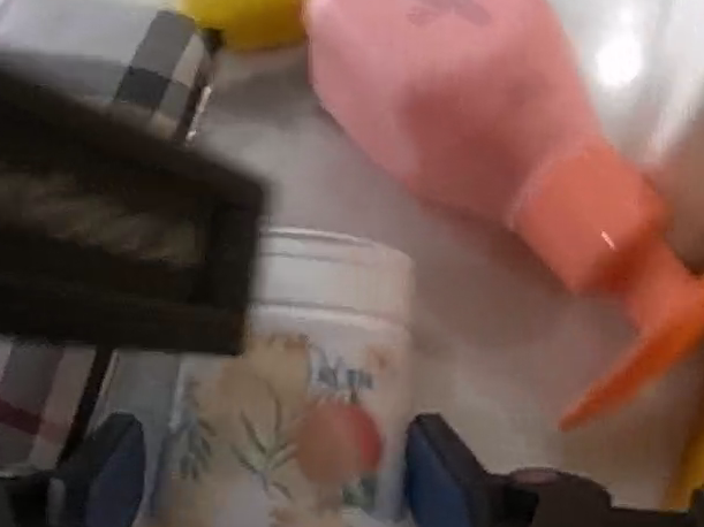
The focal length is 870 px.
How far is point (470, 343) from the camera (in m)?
0.172
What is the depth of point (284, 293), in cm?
14.5
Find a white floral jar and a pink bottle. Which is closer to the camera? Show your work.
White floral jar: at (277, 499), depth ≈ 13.0 cm
Pink bottle: at (444, 62), depth ≈ 15.4 cm
Compare the depths: 13.0 < 15.4
Closer: white floral jar
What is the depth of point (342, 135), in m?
0.197
